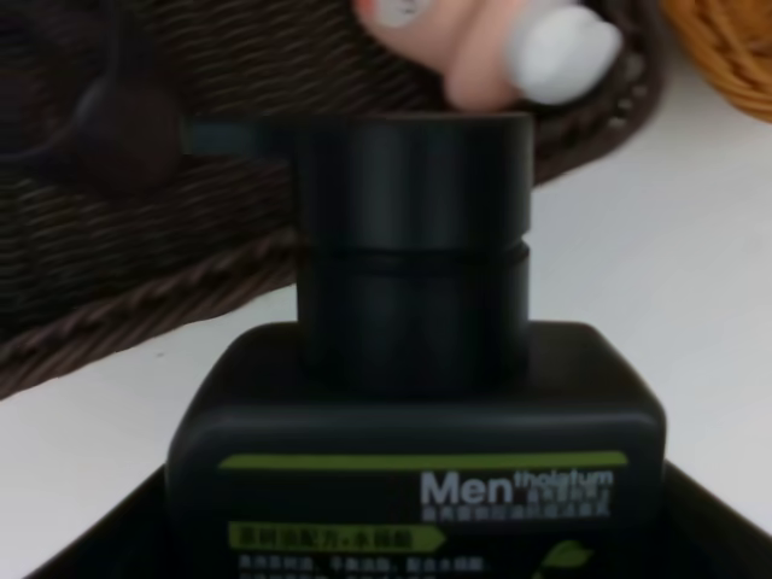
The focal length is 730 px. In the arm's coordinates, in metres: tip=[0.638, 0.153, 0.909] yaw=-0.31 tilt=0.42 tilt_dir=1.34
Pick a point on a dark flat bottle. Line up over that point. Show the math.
Dark flat bottle: at (416, 410)
Spot straight below the gripper: (412, 473)
Offset right in the image ≈ 0.000 m
Offset up in the image ≈ 0.015 m
Image right, in the arm's axes = (cos(yaw), sin(yaw)) = (cos(-0.31), sin(-0.31)) = (0.952, -0.305)
Image up, in the arm's axes = (-sin(yaw), cos(yaw)) = (0.305, 0.952)
Move = offset right * image right + offset up * image up = 0.000 * (0.952, -0.305) + 0.015 * (0.305, 0.952) = (0.005, 0.014) m
New position = tip + move = (0.638, 0.153) + (0.005, 0.014) = (0.643, 0.167) m
Distance to move = sqrt(0.005^2 + 0.014^2) = 0.015 m
Lined up before the move (within 0.02 m)? 0.015 < 0.02, so yes
